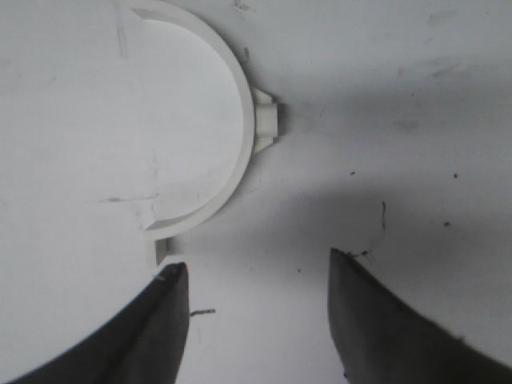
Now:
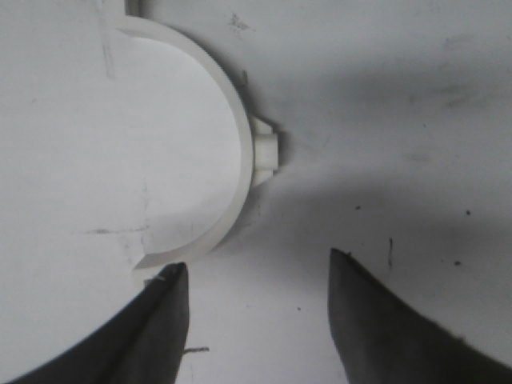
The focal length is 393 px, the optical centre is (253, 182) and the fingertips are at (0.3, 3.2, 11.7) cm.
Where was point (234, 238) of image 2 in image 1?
[237, 204]
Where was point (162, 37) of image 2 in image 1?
[173, 17]
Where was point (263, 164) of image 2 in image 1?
[263, 131]
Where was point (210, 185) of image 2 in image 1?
[214, 155]
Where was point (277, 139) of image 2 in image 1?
[276, 110]
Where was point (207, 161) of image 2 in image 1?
[212, 132]
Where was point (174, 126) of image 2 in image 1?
[182, 100]
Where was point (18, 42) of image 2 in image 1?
[38, 25]
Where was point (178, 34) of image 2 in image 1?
[189, 15]
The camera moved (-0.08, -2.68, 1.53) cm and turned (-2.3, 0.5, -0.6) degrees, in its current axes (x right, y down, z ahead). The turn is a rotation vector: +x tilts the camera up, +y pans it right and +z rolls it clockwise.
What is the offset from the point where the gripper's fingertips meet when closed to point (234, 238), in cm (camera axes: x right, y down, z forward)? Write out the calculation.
In image 1: (237, 204)
Lens distortion: small
Without the rotation = (237, 204) rotated by (2.3, -0.5, 0.6) degrees = (233, 188)
Shift in y = 188 - 238 = -50 px
Pixels from centre = 188 - 182 = 6 px
Depth = (focal length * move down - pixels from centre * move ahead) / shift = (393 * (-2.68) - 6 * 1.53) / (-50) = (-1053.24 - 9.18) / (-50) = -1062.42 / (-50) = 21.2 cm
Right of the camera = (x - centre x) * depth / focal length = (234 - 253) * 21.2 / 393 = -1.0 cm
Down from the camera = (y - centre y) * depth / focal length = (238 - 182) * 21.2 / 393 = 3.0 cm
From the fingertips = (right, down, depth) - fingertips = (-1.0, 3.0, 21.2) - (0.3, 3.2, 11.7) = (-1.3, -0.2, 9.5) cm
Between the fingers? no
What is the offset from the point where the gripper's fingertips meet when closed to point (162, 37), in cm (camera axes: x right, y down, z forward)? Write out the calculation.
In image 1: (173, 17)
Lens distortion: small
Without the rotation = (173, 17) rotated by (2.3, -0.5, 0.6) degrees = (170, -3)
Shift in y = -3 - 37 = -40 px
Pixels from centre = -3 - 182 = -185 px
Depth = (focal length * move down - pixels from centre * move ahead) / shift = (393 * (-2.68) - (-185) * 1.53) / (-40) = (-1053.24 - (-283.05)) / (-40) = -770.19 / (-40) = 19.3 cm
Right of the camera = (x - centre x) * depth / focal length = (162 - 253) * 19.3 / 393 = -4.5 cm
Down from the camera = (y - centre y) * depth / focal length = (37 - 182) * 19.3 / 393 = -7.1 cm
From the fingertips = (right, down, depth) - fingertips = (-4.5, -7.1, 19.3) - (0.3, 3.2, 11.7) = (-4.8, -10.3, 7.6) cm
Between the fingers? no
